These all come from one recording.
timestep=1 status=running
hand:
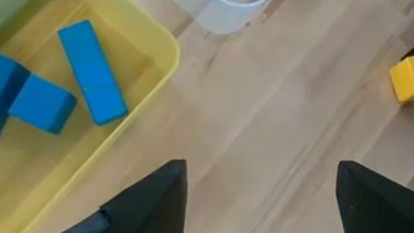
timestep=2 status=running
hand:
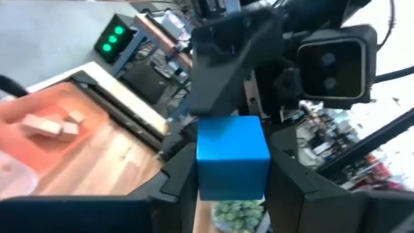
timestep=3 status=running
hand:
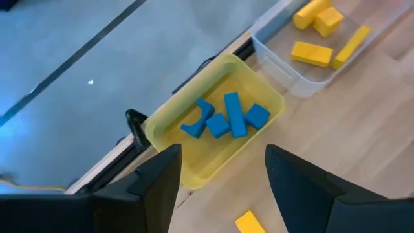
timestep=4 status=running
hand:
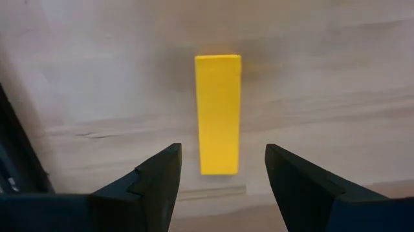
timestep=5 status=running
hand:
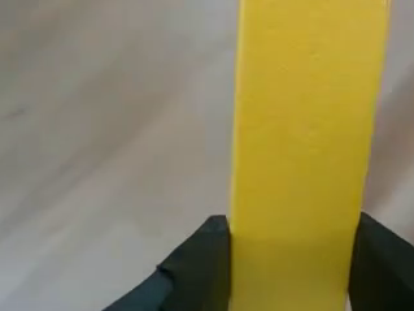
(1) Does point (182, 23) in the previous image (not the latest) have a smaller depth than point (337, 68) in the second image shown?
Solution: Yes
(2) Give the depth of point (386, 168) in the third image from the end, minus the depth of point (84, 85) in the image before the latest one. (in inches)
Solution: 6.0
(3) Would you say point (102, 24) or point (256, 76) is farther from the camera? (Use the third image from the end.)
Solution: point (102, 24)
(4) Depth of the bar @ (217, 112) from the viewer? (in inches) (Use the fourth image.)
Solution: 5.6
